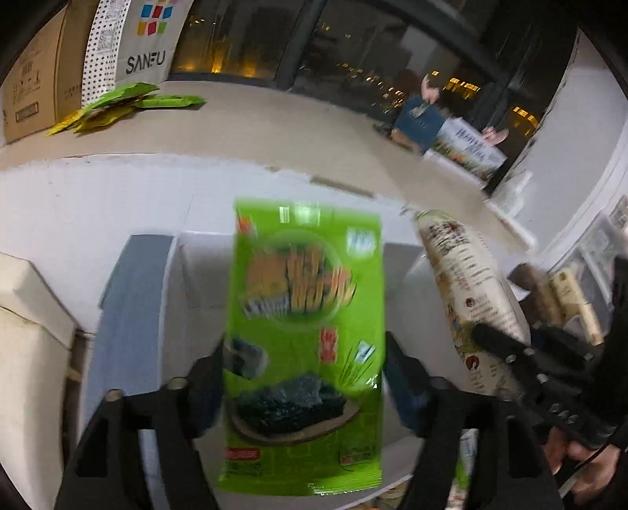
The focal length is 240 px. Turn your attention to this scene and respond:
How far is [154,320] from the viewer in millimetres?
223

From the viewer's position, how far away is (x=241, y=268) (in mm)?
99

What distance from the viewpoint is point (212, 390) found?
75mm

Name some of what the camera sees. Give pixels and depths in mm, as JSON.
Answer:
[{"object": "green seaweed packet", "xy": [303, 353], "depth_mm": 94}]

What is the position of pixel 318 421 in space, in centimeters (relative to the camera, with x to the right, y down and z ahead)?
(0.4, 6.2, 8.6)

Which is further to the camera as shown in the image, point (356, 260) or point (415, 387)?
point (356, 260)

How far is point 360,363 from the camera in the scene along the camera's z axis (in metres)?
0.095

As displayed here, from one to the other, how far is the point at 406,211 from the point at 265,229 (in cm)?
26.5

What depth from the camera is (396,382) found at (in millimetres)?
82

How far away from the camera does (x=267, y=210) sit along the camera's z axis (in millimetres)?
106

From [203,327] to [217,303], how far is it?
1.20 inches

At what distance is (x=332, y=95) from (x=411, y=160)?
371 millimetres

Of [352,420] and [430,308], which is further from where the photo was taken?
[430,308]

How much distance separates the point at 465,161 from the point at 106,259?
89.1 cm

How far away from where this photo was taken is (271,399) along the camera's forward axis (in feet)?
0.282

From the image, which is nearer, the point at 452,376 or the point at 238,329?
the point at 238,329

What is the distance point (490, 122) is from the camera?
1.925 feet

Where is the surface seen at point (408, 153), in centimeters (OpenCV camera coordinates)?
(23.5, -28.0, 49.2)
